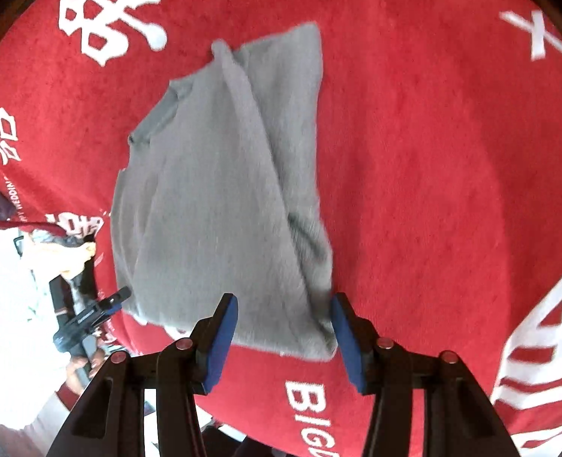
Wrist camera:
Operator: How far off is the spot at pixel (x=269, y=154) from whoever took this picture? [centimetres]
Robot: about 14.9 centimeters
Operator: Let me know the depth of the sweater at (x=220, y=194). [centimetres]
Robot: about 18.5 centimeters
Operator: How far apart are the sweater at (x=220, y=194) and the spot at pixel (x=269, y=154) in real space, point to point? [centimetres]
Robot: about 5.9 centimeters
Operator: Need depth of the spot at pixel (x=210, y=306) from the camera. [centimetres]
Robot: about 18.7 centimeters
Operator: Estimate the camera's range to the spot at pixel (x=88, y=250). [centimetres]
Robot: about 78.9 centimeters
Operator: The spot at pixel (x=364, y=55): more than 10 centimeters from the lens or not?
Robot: yes
